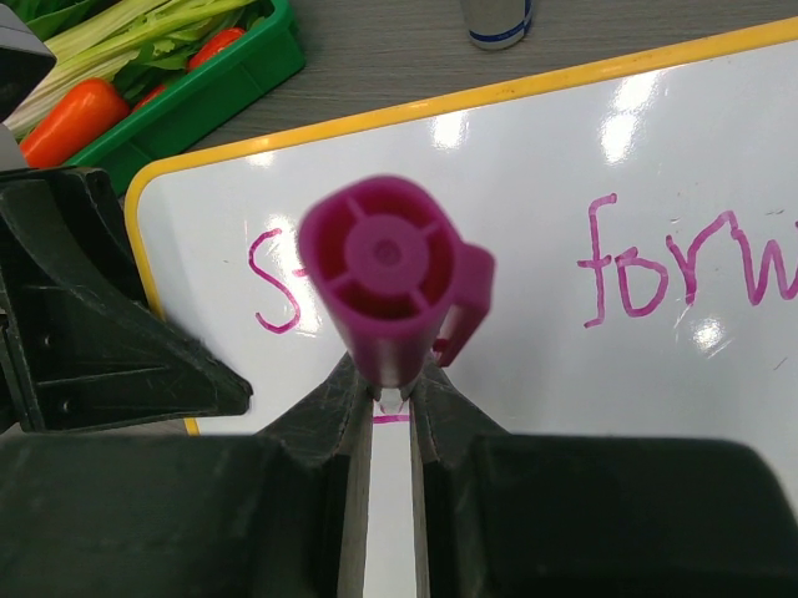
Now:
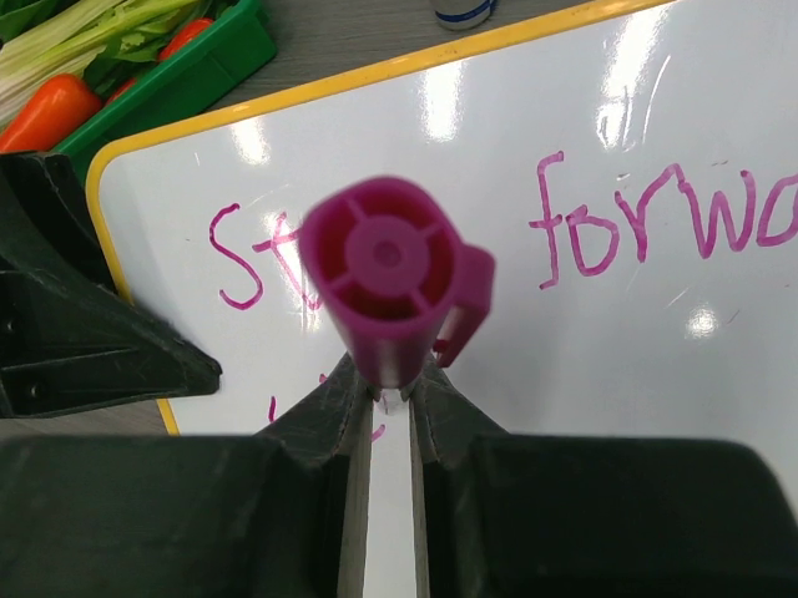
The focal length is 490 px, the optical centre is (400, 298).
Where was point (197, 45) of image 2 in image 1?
[228, 55]
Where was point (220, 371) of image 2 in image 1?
[250, 392]
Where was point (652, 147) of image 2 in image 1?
[707, 194]
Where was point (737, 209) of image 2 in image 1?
[790, 259]
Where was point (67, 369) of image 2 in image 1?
[104, 385]
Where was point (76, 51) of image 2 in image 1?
[107, 56]
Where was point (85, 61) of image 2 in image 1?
[116, 66]
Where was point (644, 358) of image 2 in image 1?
[686, 400]
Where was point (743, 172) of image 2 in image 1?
[796, 223]
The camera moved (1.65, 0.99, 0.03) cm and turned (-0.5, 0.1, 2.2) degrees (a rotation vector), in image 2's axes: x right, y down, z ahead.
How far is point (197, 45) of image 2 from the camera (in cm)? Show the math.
Match in image 1: (228, 55)
Lens distortion: small
Corrected for the turn = (228, 55) rotated by (0.5, -0.1, -2.2) degrees = (217, 56)
Disparity in x = 217 - 197 = 20 px
Pixels from centre = 217 - 400 = -183 px
Depth = (focal length * move right - pixels from centre * move ahead) / disparity = (490 * 1.65 - (-183) * 0.03) / 20 = (808.5 - (-5.49)) / 20 = 813.99 / 20 = 40.7 cm
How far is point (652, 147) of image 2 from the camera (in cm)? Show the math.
Match in image 1: (707, 194)
Lens distortion: small
Corrected for the turn = (707, 194) rotated by (0.5, -0.1, -2.2) degrees = (702, 178)
Disparity in x = 702 - 652 = 50 px
Pixels from centre = 702 - 400 = 302 px
Depth = (focal length * move right - pixels from centre * move ahead) / disparity = (490 * 1.65 - 302 * 0.03) / 50 = (808.5 - 9.06) / 50 = 799.44 / 50 = 16.0 cm
